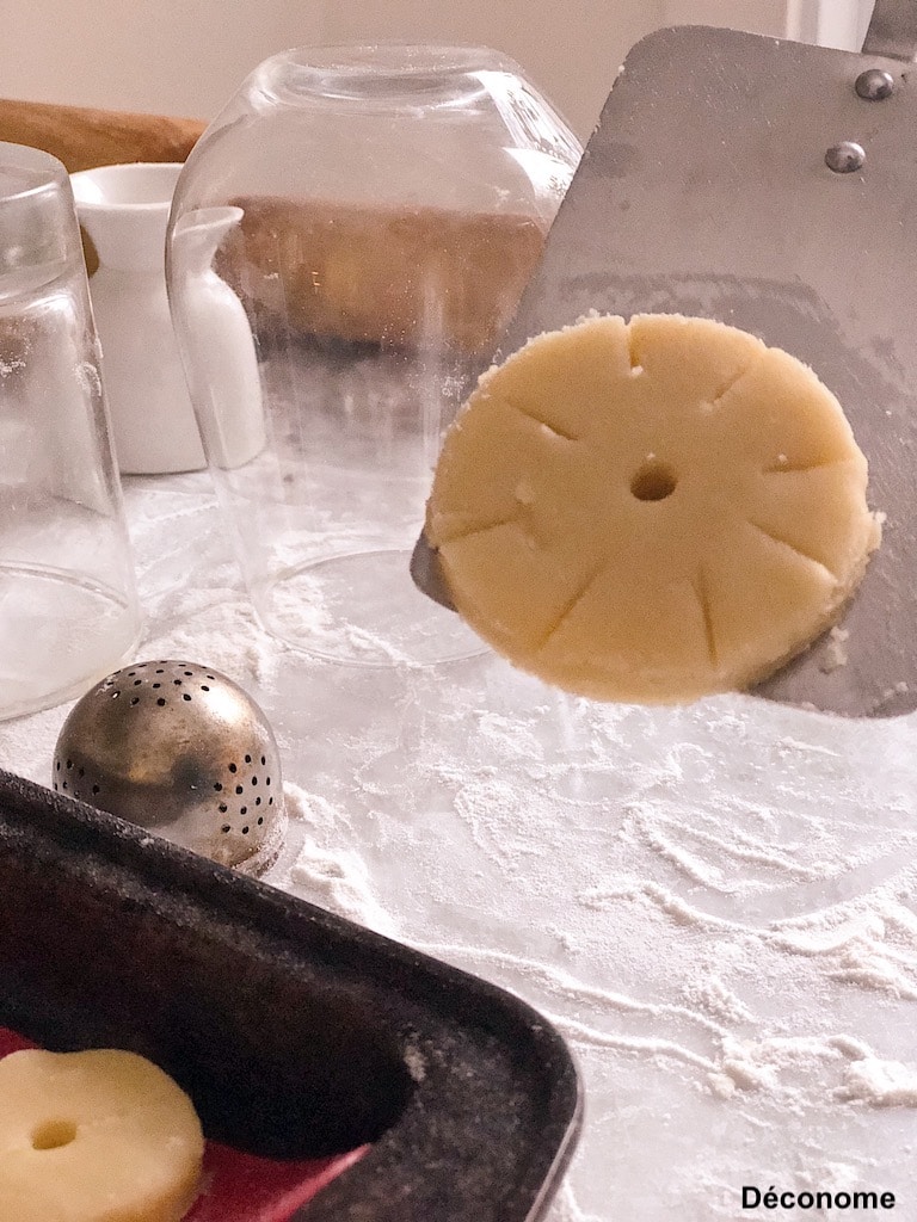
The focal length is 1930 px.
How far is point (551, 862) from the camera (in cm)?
33.4
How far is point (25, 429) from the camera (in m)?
0.403
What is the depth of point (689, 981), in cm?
31.0
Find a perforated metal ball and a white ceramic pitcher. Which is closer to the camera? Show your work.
Perforated metal ball: pixel (179, 760), depth ≈ 32.1 cm
White ceramic pitcher: pixel (137, 316), depth ≈ 44.6 cm
Compare the depths: 32.1 < 44.6
Closer to the camera: perforated metal ball
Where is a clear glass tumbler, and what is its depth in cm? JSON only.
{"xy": [352, 314], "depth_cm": 40.3}
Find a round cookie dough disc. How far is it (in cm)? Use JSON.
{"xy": [650, 508], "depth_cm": 30.3}
